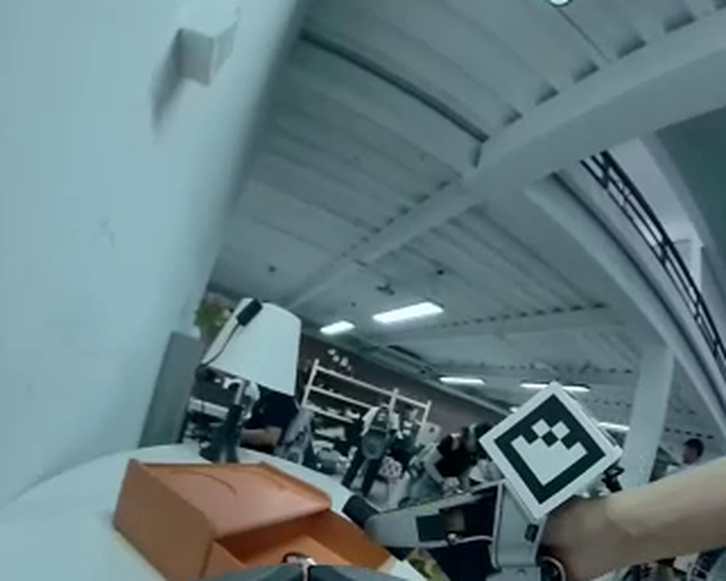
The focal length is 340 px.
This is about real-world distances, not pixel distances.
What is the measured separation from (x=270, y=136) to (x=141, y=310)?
2153 millimetres

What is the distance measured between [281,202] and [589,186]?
2403 millimetres

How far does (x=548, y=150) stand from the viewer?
1628mm

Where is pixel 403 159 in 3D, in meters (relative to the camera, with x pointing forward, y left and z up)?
(2.391, -0.280, 0.885)

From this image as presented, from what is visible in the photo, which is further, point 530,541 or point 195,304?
point 195,304

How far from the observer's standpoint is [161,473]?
284 mm

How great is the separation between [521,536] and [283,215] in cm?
344.0

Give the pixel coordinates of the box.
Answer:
(206, 500)

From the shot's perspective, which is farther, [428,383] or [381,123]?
[428,383]

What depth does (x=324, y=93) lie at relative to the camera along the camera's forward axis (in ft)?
5.571

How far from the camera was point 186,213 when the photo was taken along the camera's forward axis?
31.26 inches

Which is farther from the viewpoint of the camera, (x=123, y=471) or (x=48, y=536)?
(x=123, y=471)

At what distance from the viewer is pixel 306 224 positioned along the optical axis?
3463mm

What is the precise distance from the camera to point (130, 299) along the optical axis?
1.711ft

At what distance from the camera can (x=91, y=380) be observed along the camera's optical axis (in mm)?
405

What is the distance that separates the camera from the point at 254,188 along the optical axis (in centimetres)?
304.9

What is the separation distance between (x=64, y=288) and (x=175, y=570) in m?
0.299

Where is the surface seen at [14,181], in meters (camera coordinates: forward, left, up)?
(0.164, 0.218, 0.092)
